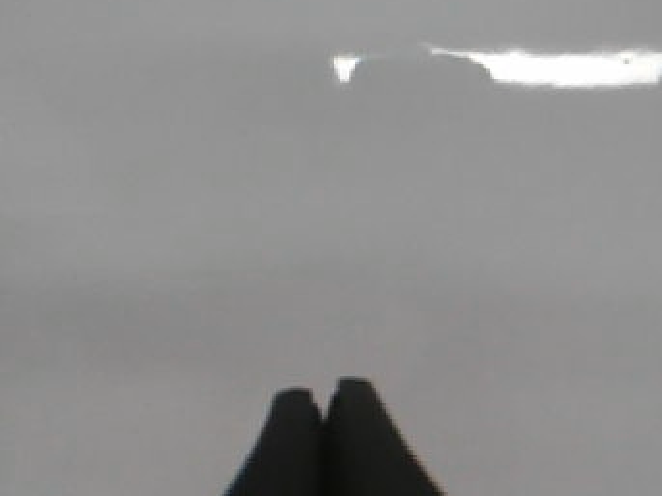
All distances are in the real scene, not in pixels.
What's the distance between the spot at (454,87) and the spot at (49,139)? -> 0.121 m.
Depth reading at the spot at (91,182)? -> 0.284 m.
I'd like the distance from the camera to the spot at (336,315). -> 0.284 m.
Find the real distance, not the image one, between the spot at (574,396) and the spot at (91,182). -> 0.157 m.
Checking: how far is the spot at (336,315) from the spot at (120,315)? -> 0.067 m.
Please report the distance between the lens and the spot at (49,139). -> 0.282 m.
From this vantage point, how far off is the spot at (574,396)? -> 0.281 m.
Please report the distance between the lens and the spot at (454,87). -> 0.265 m.
